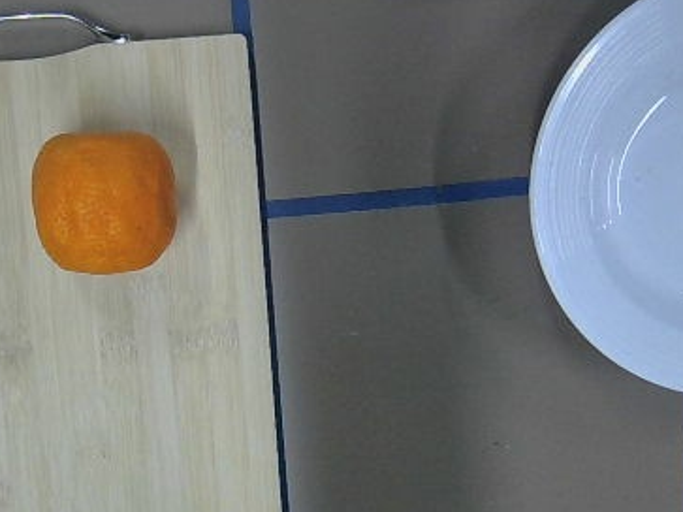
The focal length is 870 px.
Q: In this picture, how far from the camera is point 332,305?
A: About 49.2 cm.
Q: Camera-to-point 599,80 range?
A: Depth: 46.3 cm.
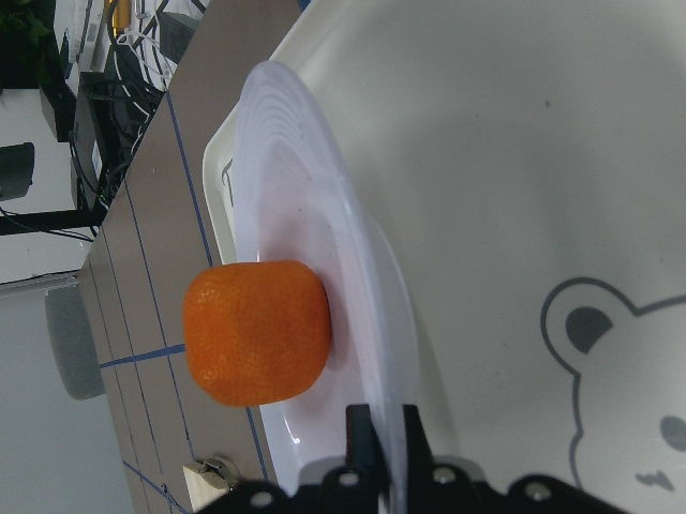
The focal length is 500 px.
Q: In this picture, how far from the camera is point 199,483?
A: About 56.9 cm.
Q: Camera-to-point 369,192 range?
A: Depth: 24.6 cm.
